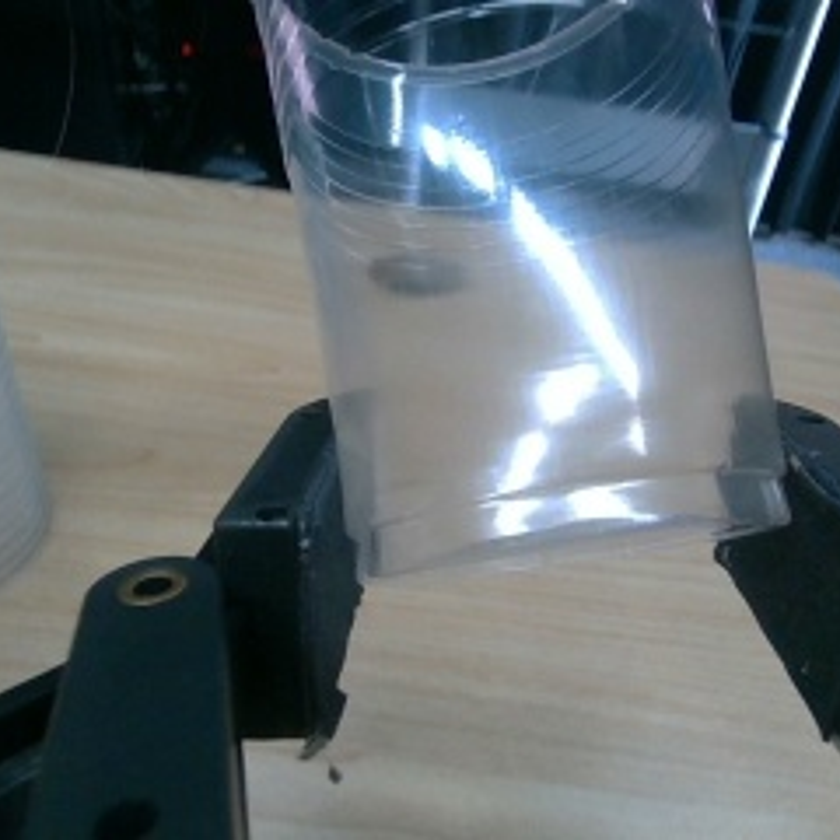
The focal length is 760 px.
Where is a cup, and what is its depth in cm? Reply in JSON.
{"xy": [509, 131], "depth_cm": 7.4}
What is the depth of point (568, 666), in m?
0.210
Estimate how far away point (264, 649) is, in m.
0.073
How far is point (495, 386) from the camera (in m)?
0.075
